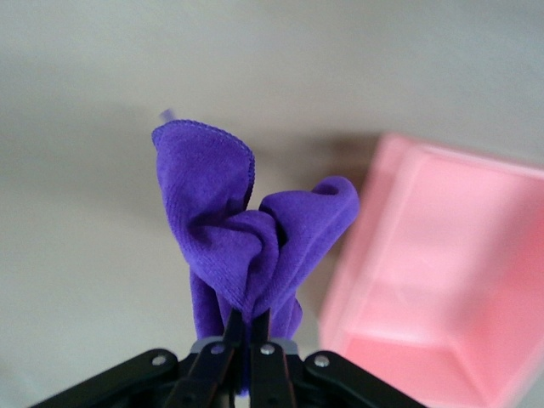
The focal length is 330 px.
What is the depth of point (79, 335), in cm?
50.3
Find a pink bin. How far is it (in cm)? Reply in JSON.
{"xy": [435, 301], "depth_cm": 47.3}
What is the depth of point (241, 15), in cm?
32.3
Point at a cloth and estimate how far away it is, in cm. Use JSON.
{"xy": [250, 258], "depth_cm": 18.9}
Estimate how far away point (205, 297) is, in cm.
22.1
